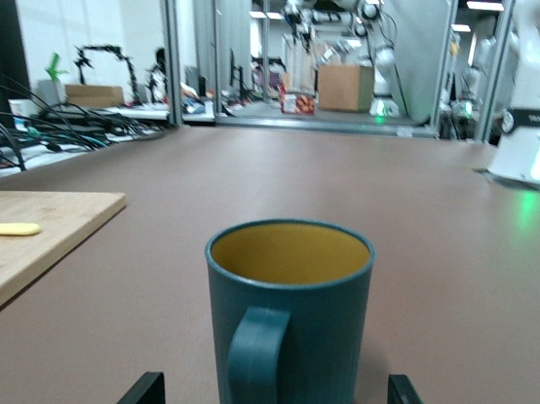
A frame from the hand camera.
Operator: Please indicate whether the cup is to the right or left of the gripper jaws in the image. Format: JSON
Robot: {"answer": "right"}
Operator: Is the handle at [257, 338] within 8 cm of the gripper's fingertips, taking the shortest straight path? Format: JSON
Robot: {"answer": true}
